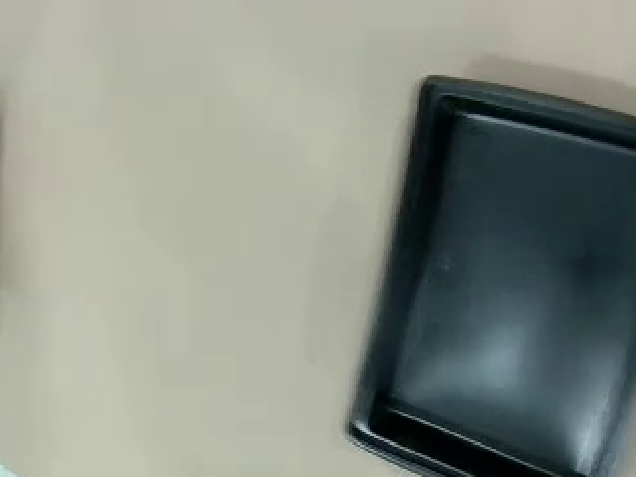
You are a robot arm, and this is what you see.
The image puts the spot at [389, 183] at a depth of 382 millimetres.
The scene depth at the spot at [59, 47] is 504 millimetres.
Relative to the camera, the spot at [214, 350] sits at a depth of 457 millimetres.
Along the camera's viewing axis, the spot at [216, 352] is 456 millimetres out.
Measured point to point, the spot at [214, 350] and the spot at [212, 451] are 72 millimetres apart.
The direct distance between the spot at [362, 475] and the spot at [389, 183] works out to 169 millimetres.
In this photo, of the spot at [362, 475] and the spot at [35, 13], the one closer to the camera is the spot at [362, 475].
